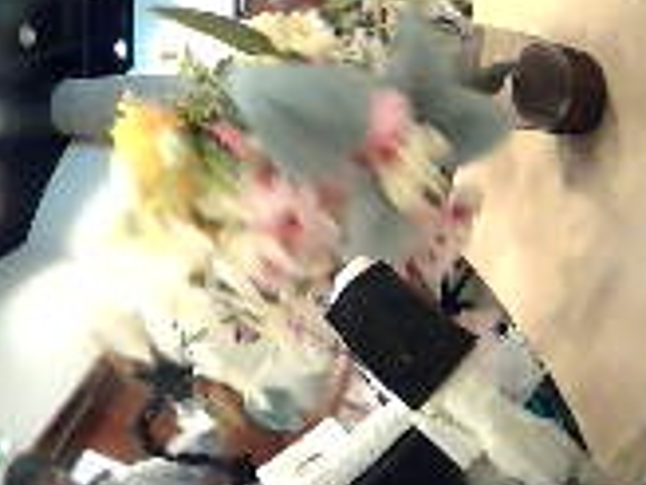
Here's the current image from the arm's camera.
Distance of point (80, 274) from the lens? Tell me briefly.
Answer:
5.9 feet, roughly.
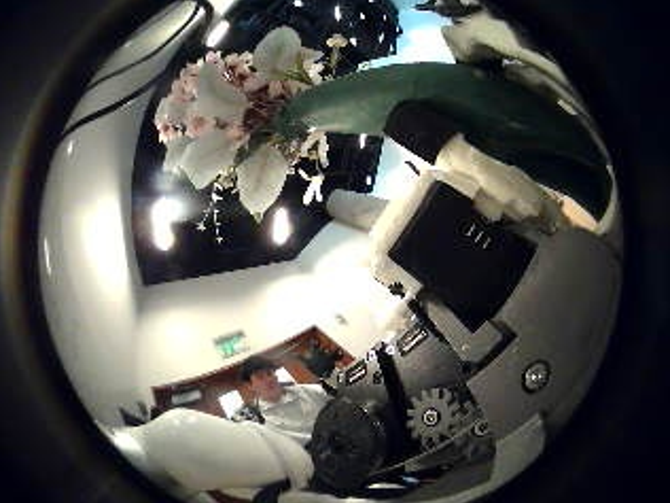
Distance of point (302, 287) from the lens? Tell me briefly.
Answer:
7.7 feet, roughly.
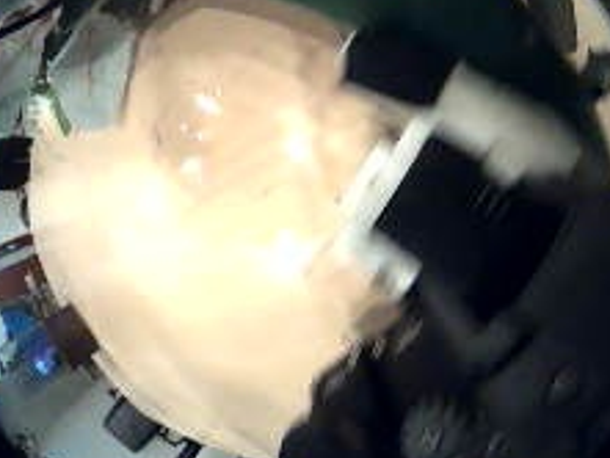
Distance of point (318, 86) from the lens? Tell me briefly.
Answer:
0.2 feet, roughly.
